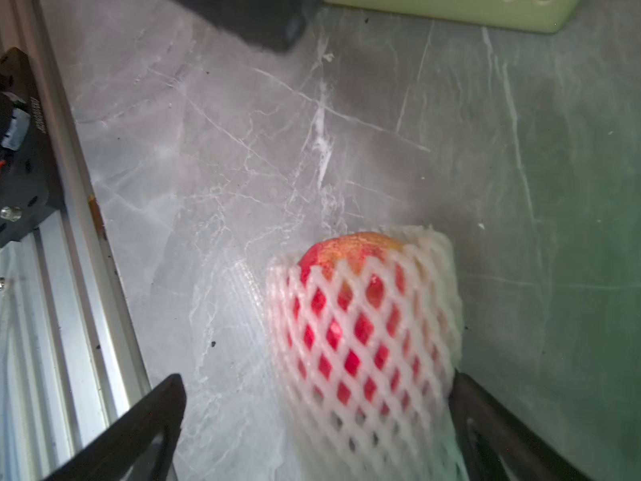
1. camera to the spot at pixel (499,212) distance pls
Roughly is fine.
Approximately 132 mm
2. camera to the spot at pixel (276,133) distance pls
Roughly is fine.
Approximately 174 mm
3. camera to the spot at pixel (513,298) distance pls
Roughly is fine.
Approximately 124 mm
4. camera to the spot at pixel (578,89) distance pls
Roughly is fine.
Approximately 134 mm
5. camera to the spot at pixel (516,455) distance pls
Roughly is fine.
Approximately 66 mm
